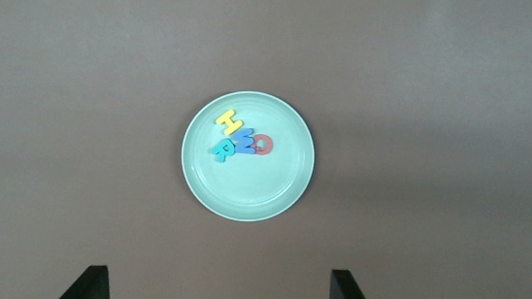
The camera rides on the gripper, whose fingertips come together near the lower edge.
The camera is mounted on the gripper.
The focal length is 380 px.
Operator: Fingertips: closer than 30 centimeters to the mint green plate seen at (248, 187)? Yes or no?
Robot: No.
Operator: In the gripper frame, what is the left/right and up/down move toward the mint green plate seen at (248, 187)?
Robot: Right by 1.6 centimeters, down by 4.2 centimeters.
